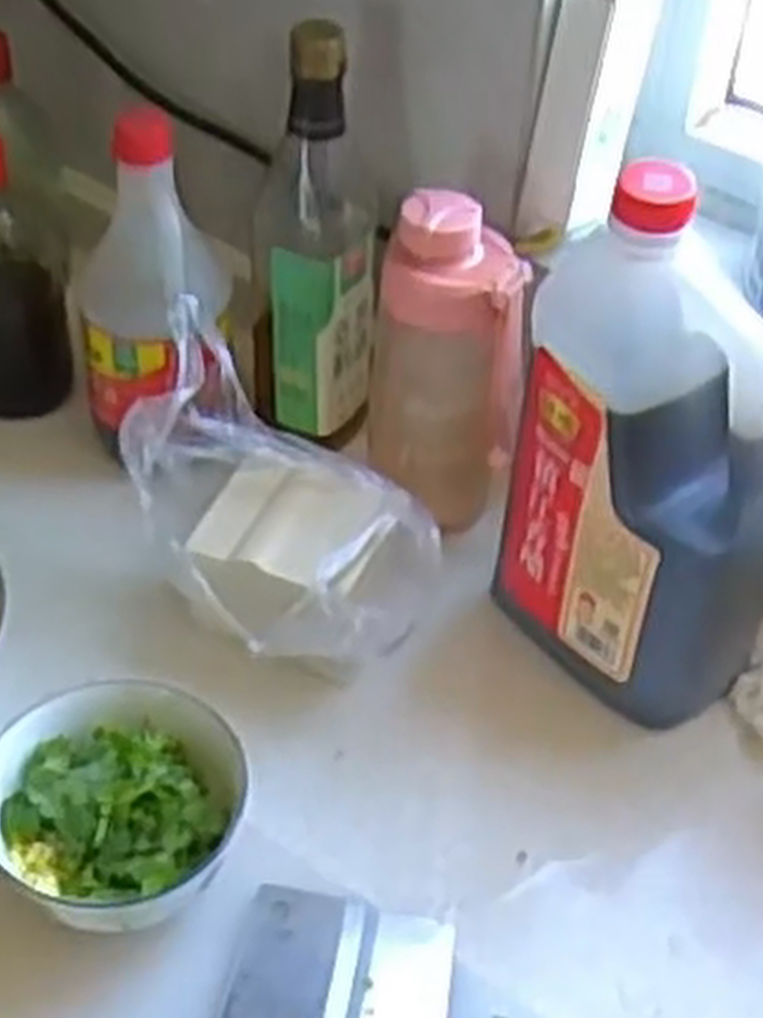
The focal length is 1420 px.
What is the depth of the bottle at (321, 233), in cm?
79.0
